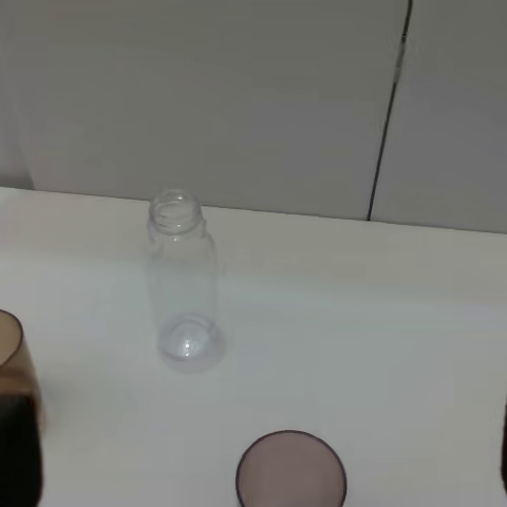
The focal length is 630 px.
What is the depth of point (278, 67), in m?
0.611
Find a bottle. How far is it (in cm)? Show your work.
Location: (182, 258)
Opposite edges: (147, 275), (215, 274)
Span in the image = sqrt((215 - 147)^2 + (275 - 274)^2) = 68 px
Physical span ≈ 5.7 cm
Distance = focal length * physical span / span in the image = 630 * 5.7 / 68 = 52.8 cm
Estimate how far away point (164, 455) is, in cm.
49.9
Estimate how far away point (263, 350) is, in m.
0.580
